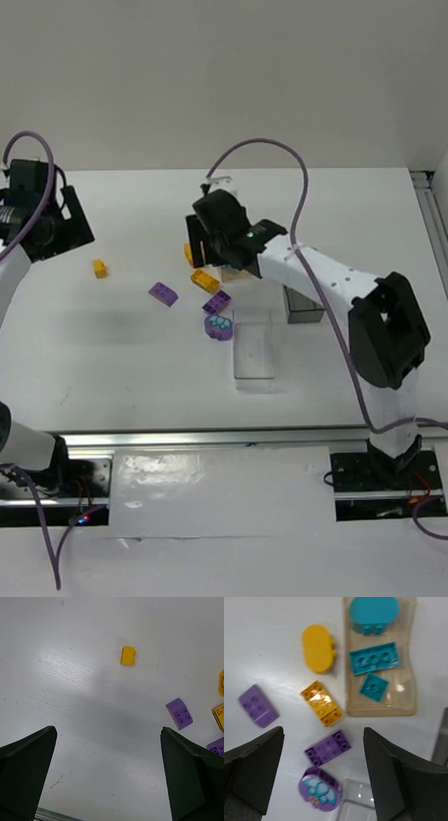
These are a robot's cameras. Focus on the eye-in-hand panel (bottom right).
Operator: Is the gripper lined up with the orange brick at (x=322, y=703) to within 4 centimeters?
Robot: No.
Operator: does the gripper's pointing line pass within 5 centimeters of the purple flat brick at (x=327, y=747)
Robot: No.
Operator: What lateral correction lines the TCP up with the purple rounded brick at (x=258, y=705) in centimetres? Roughly is fine.
Robot: Looks like 10 centimeters to the left.
Operator: How far forward until the jaws are level with the orange brick at (x=322, y=703) in centimetres? Roughly is fine.
Robot: 9 centimeters ahead.
